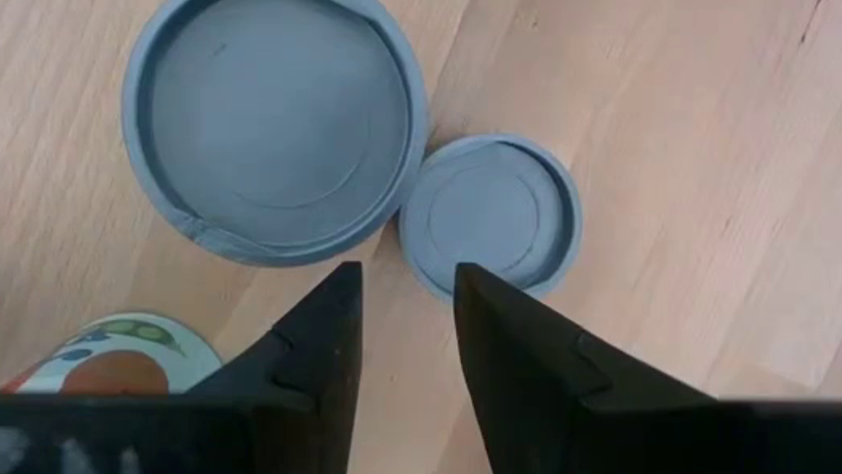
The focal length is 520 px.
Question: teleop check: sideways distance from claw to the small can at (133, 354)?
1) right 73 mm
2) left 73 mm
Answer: 2

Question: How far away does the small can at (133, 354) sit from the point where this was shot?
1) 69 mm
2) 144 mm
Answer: 2

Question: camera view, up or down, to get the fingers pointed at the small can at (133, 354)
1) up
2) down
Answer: 2

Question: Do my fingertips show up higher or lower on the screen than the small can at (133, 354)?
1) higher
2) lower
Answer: 1

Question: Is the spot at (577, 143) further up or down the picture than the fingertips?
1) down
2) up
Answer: 2

